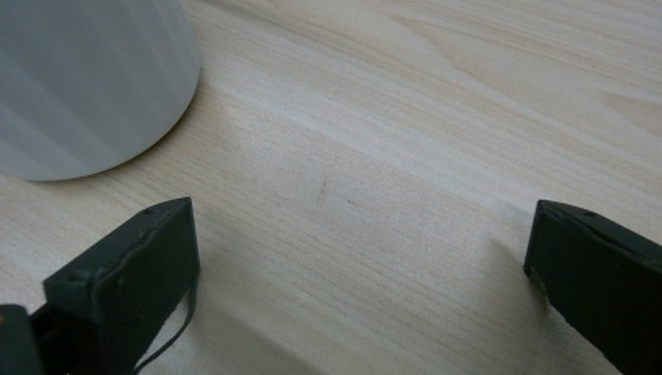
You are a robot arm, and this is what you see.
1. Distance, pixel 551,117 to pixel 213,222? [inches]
4.9 in.
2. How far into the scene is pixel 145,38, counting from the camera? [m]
0.093 m.
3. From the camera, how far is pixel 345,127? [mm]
121 mm.
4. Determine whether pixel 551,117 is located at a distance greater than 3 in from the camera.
Yes.
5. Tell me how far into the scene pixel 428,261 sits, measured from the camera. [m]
0.099 m.
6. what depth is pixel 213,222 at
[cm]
10.5 cm.
